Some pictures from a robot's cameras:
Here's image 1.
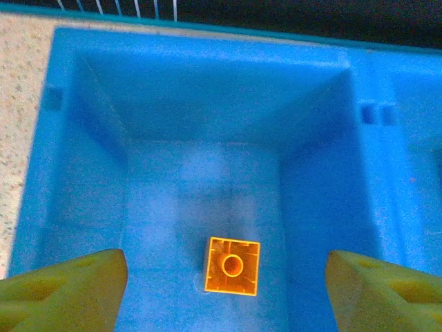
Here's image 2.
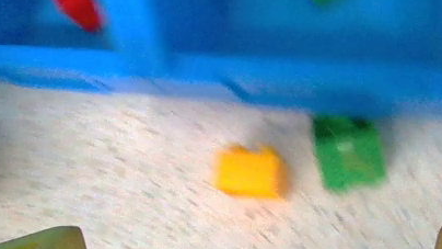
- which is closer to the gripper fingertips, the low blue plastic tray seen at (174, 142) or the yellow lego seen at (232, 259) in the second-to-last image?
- The yellow lego.
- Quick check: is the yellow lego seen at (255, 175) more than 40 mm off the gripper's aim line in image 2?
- Yes.
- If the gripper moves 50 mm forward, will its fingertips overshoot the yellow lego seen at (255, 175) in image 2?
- No.
